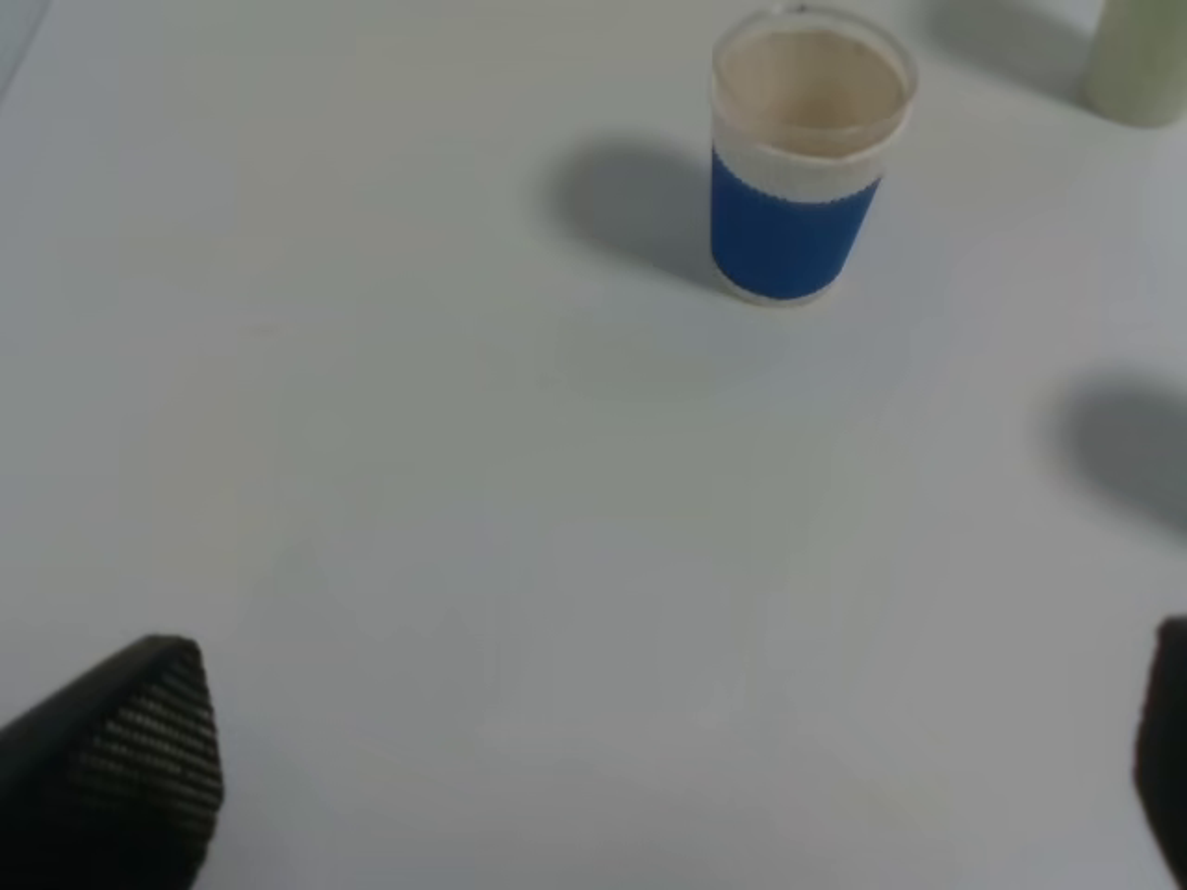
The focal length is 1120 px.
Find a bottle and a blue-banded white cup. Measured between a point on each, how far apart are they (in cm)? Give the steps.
Bottle: at (1135, 84), depth ~ 46.1 cm
Blue-banded white cup: at (813, 84), depth ~ 37.6 cm
Offset across the image ~ 14.9 cm
Depth offset = 46.1 - 37.6 = 8.5 cm
Straight-line distance = sqrt(offset across the image**2 + depth offset**2) = sqrt(14.9**2 + 8.5**2) = 17.2 cm
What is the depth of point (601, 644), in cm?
34.1
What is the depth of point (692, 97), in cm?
49.3
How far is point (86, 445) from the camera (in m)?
0.38
